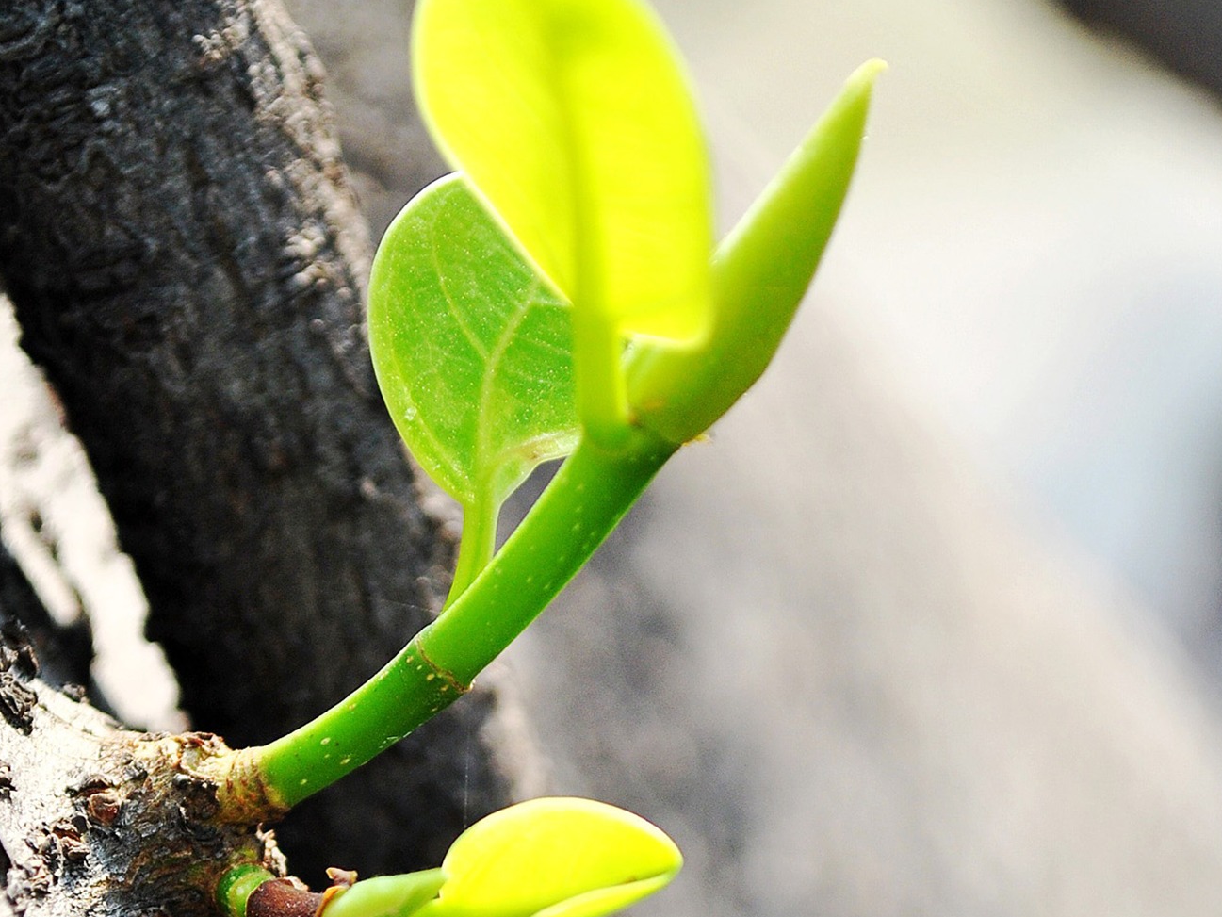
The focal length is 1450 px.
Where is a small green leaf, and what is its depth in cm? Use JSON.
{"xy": [471, 349], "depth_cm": 9.4}
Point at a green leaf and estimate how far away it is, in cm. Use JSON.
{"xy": [759, 276], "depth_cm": 7.0}
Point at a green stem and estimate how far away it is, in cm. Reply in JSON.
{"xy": [469, 619], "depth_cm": 8.3}
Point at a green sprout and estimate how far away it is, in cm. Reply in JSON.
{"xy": [478, 884], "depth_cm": 8.3}
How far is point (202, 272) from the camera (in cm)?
11.7
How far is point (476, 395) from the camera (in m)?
0.095
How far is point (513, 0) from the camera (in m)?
0.060
